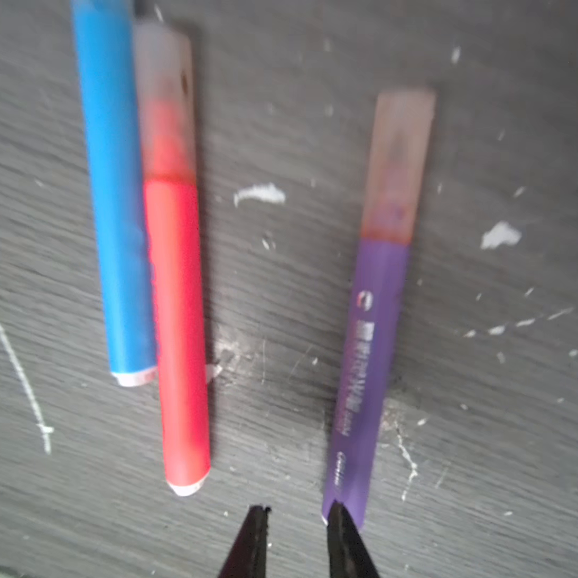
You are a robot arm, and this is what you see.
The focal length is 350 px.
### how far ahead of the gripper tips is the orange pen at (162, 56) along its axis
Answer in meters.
0.055 meters from the fingertips.

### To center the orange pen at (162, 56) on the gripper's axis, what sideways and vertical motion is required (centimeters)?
In the gripper's own frame, pointing the fingers straight at the orange pen at (162, 56) calls for a shift of 3.6 centimeters left and 10.4 centimeters up.

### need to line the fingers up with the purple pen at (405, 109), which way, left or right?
That's right.

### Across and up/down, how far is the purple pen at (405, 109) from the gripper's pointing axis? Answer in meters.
It's 0.032 meters right and 0.092 meters up in the gripper's frame.

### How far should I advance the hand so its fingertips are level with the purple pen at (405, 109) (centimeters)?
That'd be 5.5 centimeters.

